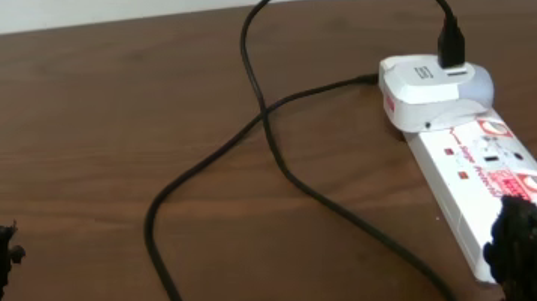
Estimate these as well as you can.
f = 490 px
1. Turn this picture through a full turn: is the white adapter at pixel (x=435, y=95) then on the left or right of it?
Right
2. To slip past the white adapter without contact, should the gripper travel along the left or right part of the frame?
Left
